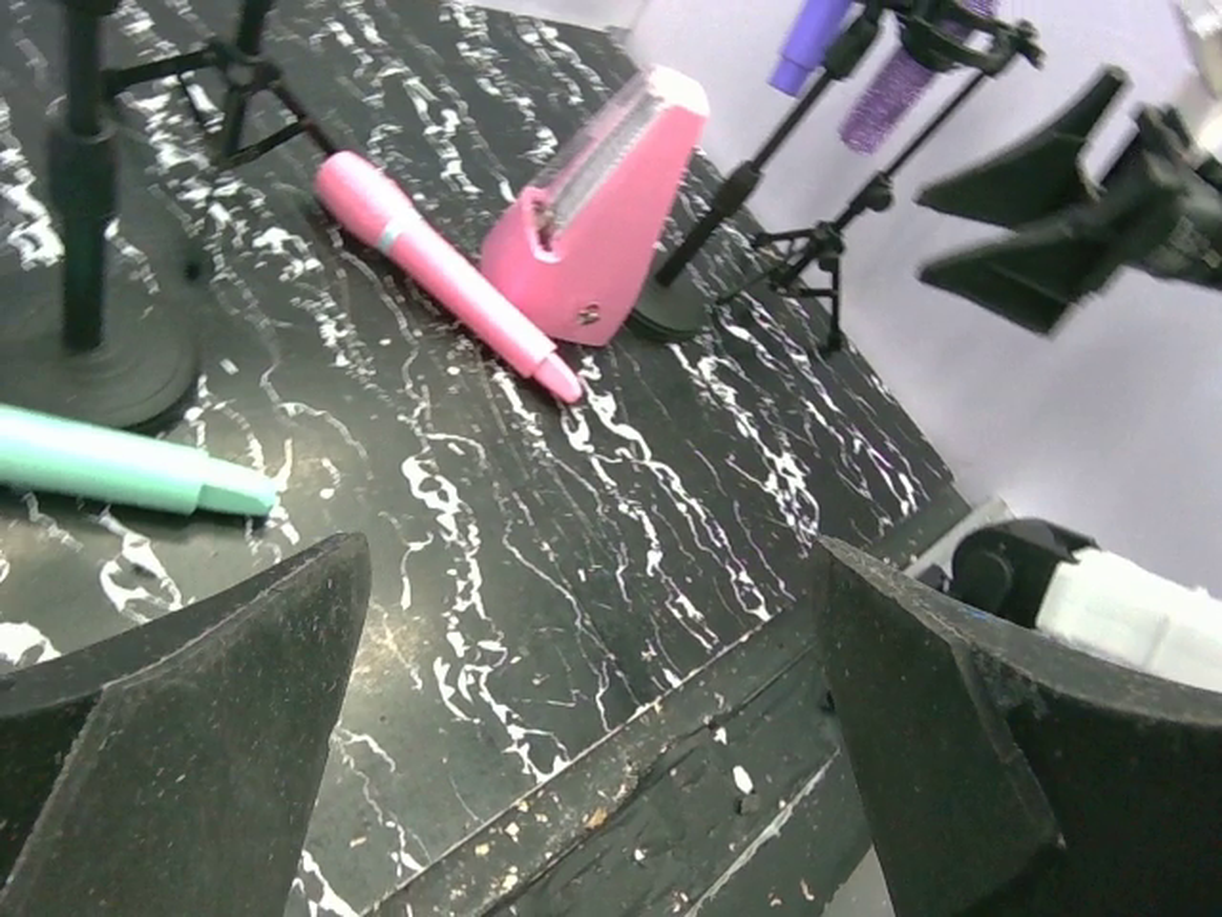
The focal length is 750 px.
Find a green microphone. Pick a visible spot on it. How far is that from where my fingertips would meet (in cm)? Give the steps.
Where the fingertips would meet: pixel (587, 556), depth ≈ 14.9 cm
Green microphone: pixel (125, 472), depth ≈ 34.2 cm
Forward = object depth - fingertip depth = 34.2 - 14.9 = 19.3 cm
Right of the fingertips ≈ -21.6 cm
Down from the fingertips ≈ -1.4 cm
Straight-line distance = √(forward² + right² + down²) = √(19.3² + (-21.6)² + (-1.4)²) = 29.0 cm
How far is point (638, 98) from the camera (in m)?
0.476
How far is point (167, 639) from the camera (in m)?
0.090
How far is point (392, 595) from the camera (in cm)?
40.8
